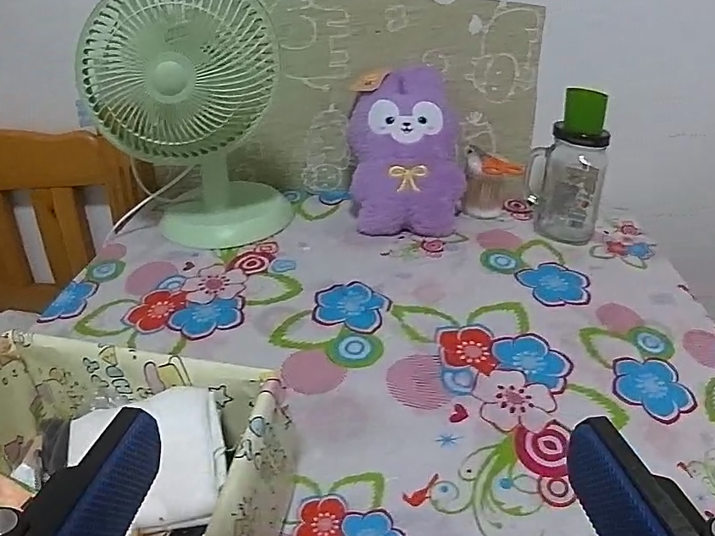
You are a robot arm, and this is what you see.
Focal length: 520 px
From the camera's view, is the claim 'the green lid is not right of the purple plush toy' mistaken?
[a] yes
[b] no
a
Which direction would be a mistaken instruction for sliding from the green desk fan over to the purple plush toy in this image, left or right?
[a] left
[b] right
a
Pulling a string tight with the green desk fan as the anchor and the green lid as the far end, which way does it stretch in the image, right or left?
[a] right
[b] left
a
